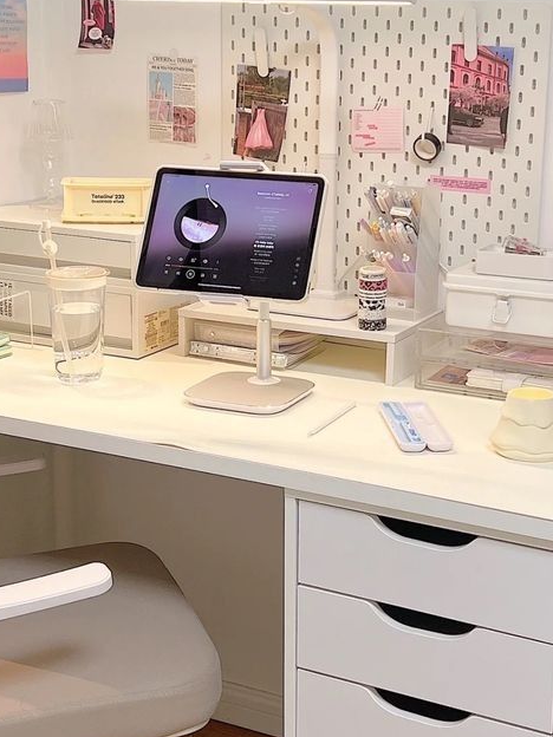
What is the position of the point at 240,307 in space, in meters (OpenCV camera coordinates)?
(-0.06, -0.11, 2.28)

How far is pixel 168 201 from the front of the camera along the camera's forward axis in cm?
210

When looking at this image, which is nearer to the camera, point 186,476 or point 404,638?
point 404,638

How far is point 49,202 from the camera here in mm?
2656

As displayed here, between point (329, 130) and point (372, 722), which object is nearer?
point (372, 722)

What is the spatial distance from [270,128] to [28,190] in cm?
56

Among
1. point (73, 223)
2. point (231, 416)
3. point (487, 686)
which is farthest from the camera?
point (73, 223)

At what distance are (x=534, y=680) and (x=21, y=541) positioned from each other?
144 cm

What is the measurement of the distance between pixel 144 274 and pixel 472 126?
0.66m

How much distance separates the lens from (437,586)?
5.61 feet

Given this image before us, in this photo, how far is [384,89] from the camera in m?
2.35

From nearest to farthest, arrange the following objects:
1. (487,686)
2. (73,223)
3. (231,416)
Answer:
1. (487,686)
2. (231,416)
3. (73,223)

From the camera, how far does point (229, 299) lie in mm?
2036

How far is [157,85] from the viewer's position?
2607 millimetres

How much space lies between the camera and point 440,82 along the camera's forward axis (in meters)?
2.30

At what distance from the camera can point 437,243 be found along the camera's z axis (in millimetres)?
2339

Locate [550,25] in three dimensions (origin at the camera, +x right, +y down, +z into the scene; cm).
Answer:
(47, -59, 218)

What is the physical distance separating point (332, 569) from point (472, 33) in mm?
1014

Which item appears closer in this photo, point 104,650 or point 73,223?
point 104,650

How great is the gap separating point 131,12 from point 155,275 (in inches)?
31.2

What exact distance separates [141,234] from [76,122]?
54 cm

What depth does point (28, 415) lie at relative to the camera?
2.01 m

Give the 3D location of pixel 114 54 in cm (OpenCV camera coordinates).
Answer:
(-34, -65, 265)
